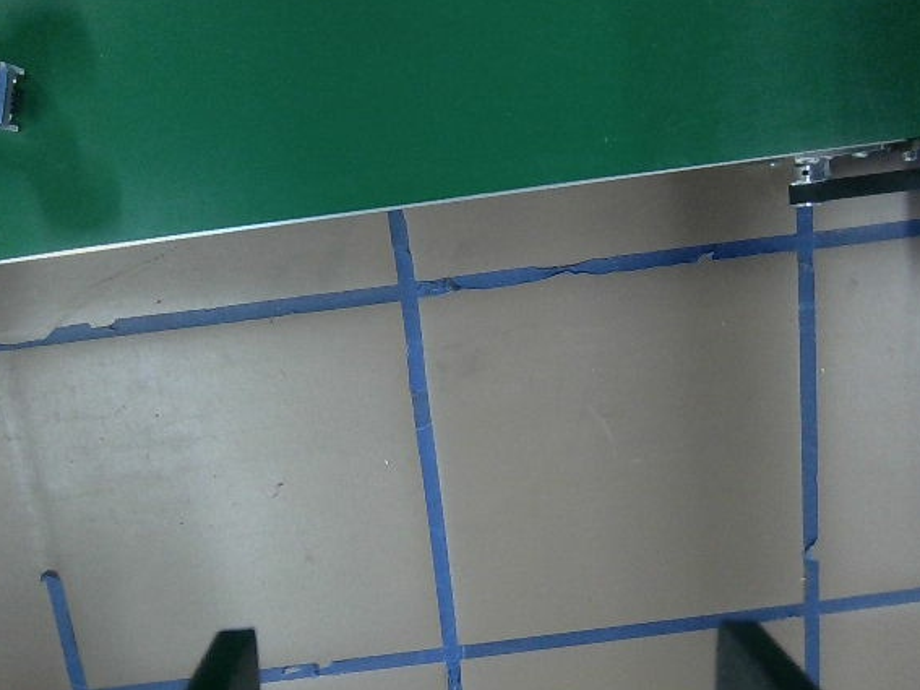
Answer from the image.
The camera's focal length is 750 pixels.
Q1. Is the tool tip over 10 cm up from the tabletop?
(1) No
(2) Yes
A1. 2

